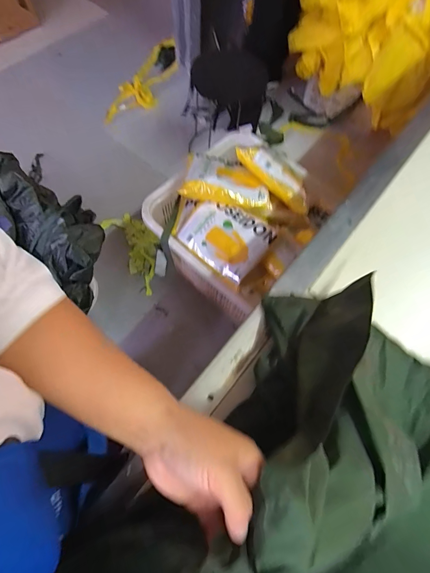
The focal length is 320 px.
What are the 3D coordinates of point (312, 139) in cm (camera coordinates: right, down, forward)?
(61.4, -93.0, 199.0)

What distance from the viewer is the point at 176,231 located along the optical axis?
1.101m

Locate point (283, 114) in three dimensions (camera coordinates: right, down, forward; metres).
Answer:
(0.459, -1.150, 2.109)

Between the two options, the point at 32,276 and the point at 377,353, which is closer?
the point at 32,276

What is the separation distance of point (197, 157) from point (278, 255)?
49.4cm

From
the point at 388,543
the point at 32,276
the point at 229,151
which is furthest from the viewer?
the point at 229,151

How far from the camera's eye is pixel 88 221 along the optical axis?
106.8 centimetres

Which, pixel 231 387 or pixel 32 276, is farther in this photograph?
pixel 231 387

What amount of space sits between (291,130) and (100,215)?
1.378m

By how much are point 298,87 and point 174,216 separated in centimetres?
175.7

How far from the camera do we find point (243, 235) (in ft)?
3.385

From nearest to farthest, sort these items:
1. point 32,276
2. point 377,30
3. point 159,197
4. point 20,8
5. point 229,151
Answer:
1. point 32,276
2. point 159,197
3. point 229,151
4. point 377,30
5. point 20,8

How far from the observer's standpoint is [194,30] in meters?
2.273

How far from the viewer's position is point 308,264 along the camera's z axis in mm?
565

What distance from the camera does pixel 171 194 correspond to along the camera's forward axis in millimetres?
1196

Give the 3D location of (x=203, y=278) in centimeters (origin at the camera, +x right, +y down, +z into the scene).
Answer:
(-4.2, -2.9, 113.1)

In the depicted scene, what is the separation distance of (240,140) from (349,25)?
3.103ft

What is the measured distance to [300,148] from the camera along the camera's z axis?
194.2cm

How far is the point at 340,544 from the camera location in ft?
0.812

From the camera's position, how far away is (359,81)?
1.729 m

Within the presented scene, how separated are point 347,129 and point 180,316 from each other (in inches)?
65.15

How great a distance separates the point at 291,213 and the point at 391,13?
1.285m
